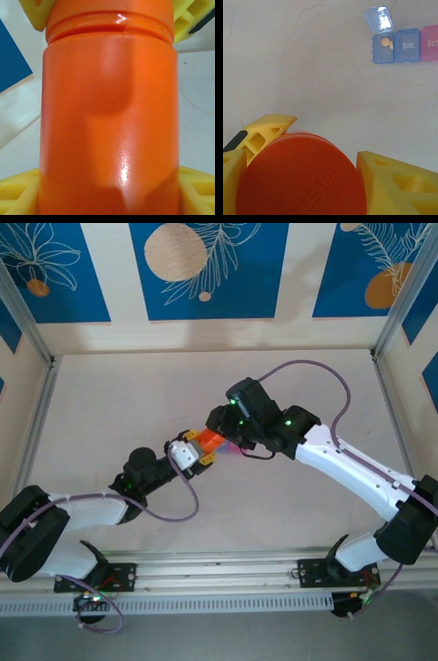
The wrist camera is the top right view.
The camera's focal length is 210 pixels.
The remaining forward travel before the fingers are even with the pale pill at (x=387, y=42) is 19.5 cm.
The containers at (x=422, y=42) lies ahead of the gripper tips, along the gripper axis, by 17.1 cm.
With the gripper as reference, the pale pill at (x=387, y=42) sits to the right.
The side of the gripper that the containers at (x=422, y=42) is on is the right.
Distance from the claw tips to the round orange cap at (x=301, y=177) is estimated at 1.0 cm.
